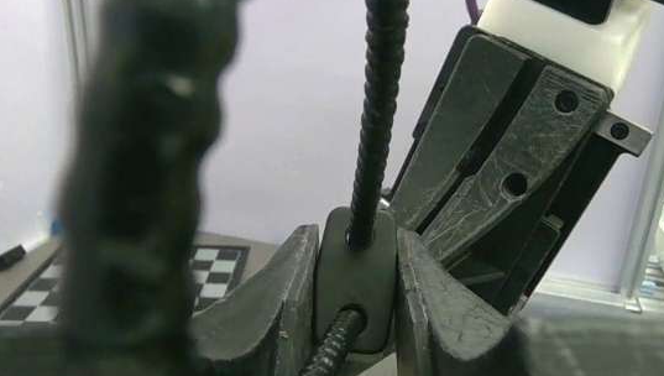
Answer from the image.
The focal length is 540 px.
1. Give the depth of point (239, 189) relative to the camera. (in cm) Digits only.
102.6
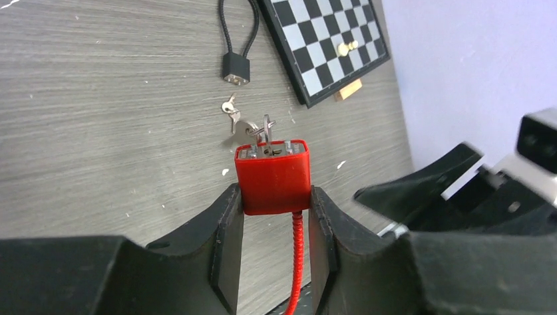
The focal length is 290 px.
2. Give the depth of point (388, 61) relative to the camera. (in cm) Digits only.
67.0
